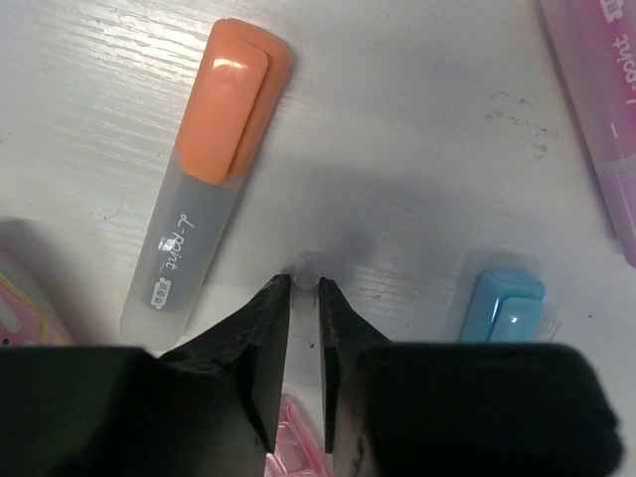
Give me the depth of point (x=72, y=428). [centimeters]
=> From the lens, point (x=72, y=428) is about 3.0 cm away.
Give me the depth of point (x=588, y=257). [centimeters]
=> From the lens, point (x=588, y=257) is about 14.8 cm away.
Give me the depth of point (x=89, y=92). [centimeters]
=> From the lens, point (x=89, y=92) is about 12.2 cm away.
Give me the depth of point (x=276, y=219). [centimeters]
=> From the lens, point (x=276, y=219) is about 14.0 cm away.
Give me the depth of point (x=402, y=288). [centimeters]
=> From the lens, point (x=402, y=288) is about 15.2 cm away.
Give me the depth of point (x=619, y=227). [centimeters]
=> From the lens, point (x=619, y=227) is about 13.2 cm away.
